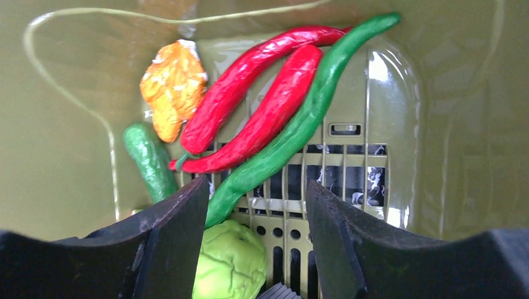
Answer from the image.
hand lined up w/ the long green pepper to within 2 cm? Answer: Nope
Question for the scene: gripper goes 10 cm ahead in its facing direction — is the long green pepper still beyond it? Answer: Nope
